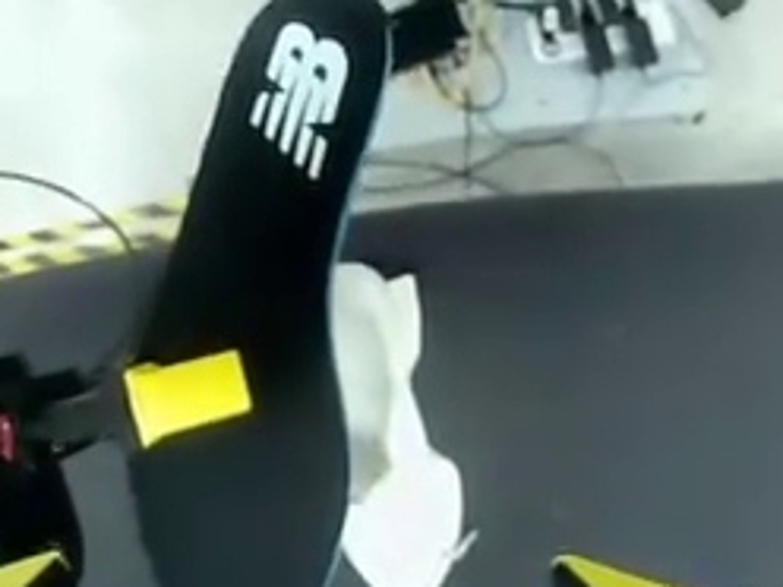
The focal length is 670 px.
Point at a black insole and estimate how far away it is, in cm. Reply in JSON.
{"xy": [238, 493], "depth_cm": 23.8}
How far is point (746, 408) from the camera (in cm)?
47.6
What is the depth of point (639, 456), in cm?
50.8
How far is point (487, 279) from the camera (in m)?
0.543
